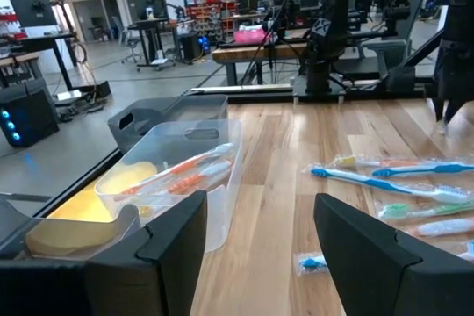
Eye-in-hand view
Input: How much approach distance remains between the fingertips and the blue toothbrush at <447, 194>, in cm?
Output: 19.7 centimetres.
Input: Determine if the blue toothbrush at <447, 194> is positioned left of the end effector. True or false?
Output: False.
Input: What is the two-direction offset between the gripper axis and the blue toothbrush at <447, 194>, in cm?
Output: Right by 23.2 centimetres, down by 9.2 centimetres.
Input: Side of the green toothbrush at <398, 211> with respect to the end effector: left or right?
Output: Right.
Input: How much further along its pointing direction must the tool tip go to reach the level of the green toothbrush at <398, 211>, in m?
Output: 0.183 metres.
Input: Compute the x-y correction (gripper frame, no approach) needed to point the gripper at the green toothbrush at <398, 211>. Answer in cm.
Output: Right by 17.0 centimetres, down by 10.6 centimetres.
